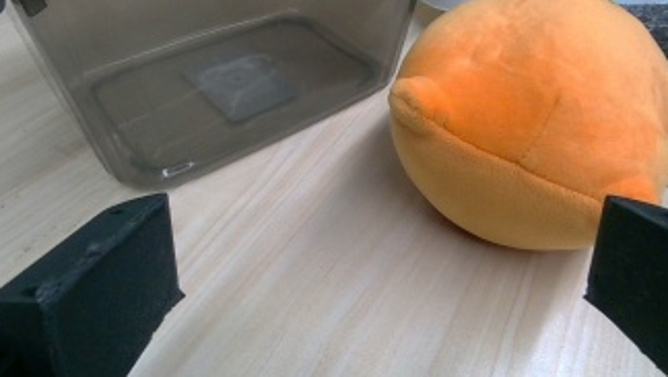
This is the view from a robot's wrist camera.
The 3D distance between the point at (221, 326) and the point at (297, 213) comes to 7 cm.
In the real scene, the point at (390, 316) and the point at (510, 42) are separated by 12 cm, point to point.
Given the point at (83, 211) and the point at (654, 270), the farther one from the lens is the point at (83, 211).
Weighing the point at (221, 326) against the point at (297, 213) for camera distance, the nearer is the point at (221, 326).
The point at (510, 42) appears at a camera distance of 17 cm.
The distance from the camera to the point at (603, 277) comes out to 9 cm.
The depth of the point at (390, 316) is 20 cm.
